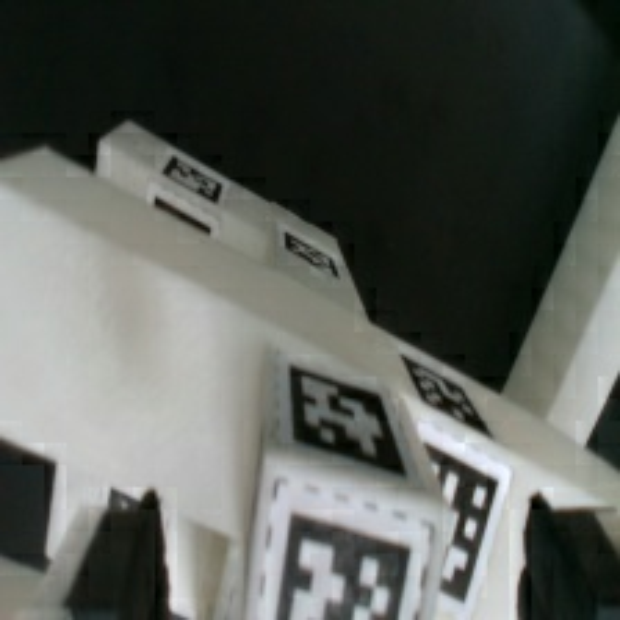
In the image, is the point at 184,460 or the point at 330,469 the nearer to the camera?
the point at 330,469

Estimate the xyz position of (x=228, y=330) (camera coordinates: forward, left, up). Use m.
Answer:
(0.095, 0.019, -0.003)

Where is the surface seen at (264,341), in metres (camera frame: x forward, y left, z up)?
(0.096, 0.011, -0.005)

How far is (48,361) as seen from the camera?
92 mm

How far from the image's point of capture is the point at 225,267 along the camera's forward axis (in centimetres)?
10.6

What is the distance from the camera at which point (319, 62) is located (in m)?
0.181

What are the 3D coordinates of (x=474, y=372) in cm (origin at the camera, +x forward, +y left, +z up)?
(21.0, -7.7, -1.8)

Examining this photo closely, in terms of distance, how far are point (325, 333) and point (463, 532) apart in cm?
4.5

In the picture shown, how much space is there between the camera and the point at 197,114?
18.0cm

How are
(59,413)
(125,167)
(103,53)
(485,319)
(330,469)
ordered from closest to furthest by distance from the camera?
(330,469), (59,413), (125,167), (103,53), (485,319)

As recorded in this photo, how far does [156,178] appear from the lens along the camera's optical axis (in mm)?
150

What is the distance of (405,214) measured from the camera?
195 millimetres

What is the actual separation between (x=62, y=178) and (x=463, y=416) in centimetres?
10.0

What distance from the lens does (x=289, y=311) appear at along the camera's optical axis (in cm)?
10.4

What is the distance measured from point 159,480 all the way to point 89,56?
0.119 m

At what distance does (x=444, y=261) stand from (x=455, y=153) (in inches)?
1.08

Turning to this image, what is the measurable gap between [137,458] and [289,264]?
6.0cm

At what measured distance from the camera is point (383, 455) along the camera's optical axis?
0.254ft

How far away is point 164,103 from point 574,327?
178mm

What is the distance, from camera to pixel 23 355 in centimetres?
9.2

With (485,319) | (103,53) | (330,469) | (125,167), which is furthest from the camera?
(485,319)

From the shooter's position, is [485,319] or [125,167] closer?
[125,167]

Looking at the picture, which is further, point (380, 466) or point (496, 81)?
point (496, 81)
